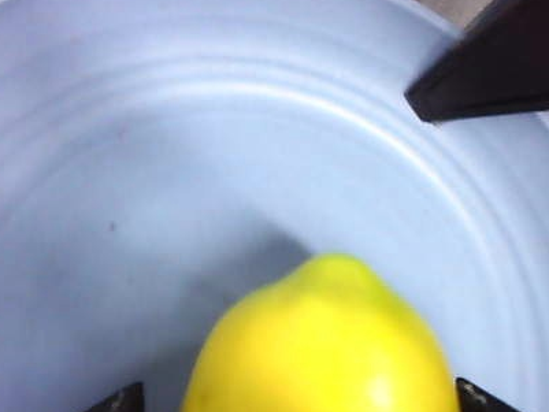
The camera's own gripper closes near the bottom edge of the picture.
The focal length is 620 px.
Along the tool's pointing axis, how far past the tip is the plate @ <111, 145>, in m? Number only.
0.029

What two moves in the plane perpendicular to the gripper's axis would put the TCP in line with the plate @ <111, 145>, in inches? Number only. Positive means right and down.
(-1.7, -2.0)

